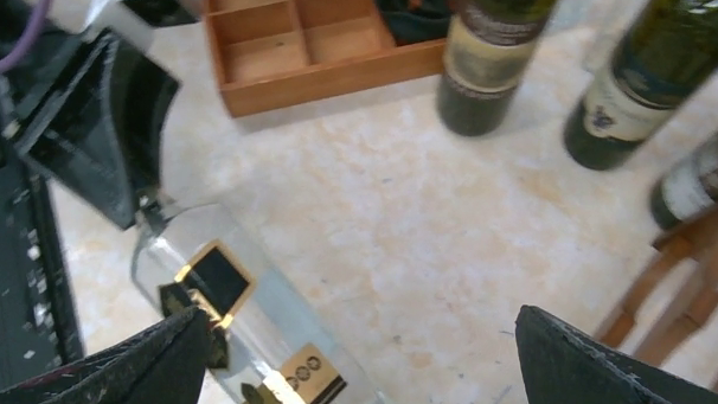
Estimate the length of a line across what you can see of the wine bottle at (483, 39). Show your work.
Physical size ≈ 6.7 cm
Edge pixels: (449, 30), (533, 52)
Size in the image = √((533 − 449)² + (52 − 30)²) = 87 px
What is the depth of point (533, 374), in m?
0.13
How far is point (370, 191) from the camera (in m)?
0.50
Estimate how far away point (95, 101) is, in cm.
33.4
